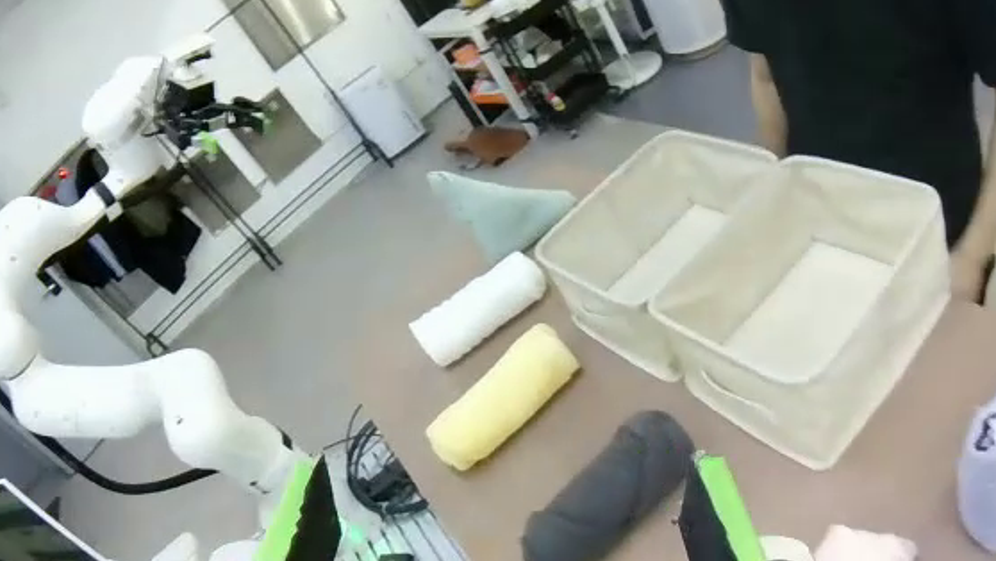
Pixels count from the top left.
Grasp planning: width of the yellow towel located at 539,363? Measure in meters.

0.077 m.

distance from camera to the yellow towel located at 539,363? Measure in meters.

0.818 m.

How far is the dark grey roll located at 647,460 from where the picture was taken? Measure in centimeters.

62.6 cm.

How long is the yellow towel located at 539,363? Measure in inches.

8.4 in.

